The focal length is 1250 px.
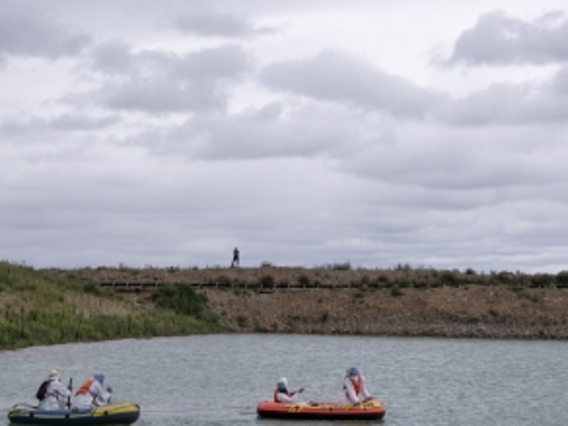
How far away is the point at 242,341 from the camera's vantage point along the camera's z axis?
6815cm

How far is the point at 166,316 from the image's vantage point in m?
73.1

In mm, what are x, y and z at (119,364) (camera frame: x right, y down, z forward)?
(-6392, 5916, 48361)

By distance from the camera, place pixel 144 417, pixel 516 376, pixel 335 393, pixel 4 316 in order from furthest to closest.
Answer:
1. pixel 4 316
2. pixel 516 376
3. pixel 335 393
4. pixel 144 417

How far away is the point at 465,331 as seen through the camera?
7556 cm

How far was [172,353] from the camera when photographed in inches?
2215

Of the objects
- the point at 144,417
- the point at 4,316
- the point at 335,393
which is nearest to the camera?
the point at 144,417

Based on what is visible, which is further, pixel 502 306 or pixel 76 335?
pixel 502 306

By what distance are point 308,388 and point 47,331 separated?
64.0 ft

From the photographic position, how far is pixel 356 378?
32.8 metres

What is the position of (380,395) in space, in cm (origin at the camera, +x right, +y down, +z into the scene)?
(303, 577, 3976)

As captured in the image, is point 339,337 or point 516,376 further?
point 339,337

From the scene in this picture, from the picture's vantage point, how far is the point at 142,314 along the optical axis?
2823 inches

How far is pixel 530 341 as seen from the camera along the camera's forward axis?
72.6 m

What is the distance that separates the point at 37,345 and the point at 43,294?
1131 centimetres

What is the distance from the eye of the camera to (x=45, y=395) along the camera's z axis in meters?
29.6

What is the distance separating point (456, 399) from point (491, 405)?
1527mm

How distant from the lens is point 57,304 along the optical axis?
66.0m

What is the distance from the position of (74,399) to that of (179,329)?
41329 millimetres

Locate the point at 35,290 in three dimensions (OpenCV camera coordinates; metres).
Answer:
(-13.48, 4.23, 67.29)

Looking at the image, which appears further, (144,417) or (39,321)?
(39,321)

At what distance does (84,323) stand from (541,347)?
953 inches

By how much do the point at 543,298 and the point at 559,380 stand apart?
110 ft
